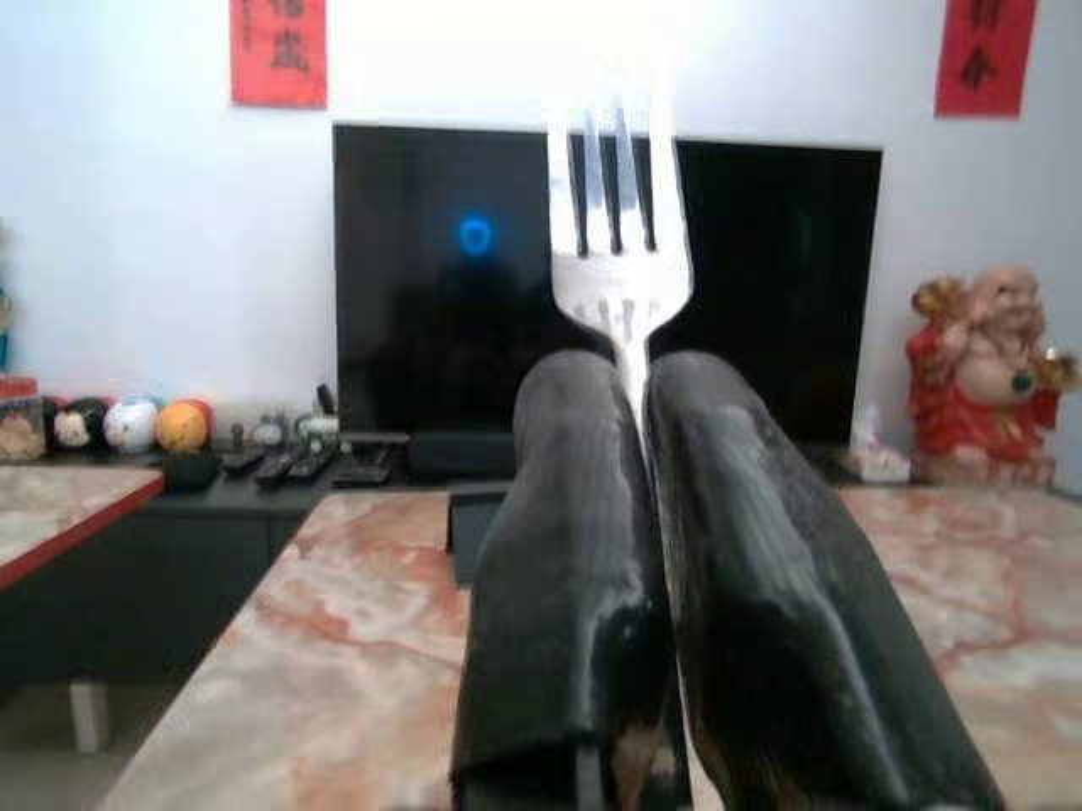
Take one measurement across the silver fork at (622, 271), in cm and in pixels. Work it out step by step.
Real span ≈ 2.4 cm
Endpoints: (554, 278), (690, 266)
Span in the image = √((690 - 554)² + (278 - 266)²) = 137 px
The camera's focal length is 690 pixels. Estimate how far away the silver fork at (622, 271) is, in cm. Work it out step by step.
Distance = focal length × real span / span in the image = 690 × 2.4 / 137 = 12.1 cm
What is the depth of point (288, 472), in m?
1.409
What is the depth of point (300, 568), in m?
0.612
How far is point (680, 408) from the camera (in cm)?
7.9
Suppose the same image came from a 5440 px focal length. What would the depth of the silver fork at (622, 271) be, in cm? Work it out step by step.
Distance = focal length × real span / span in the image = 5440 × 2.4 / 137 = 95.3 cm
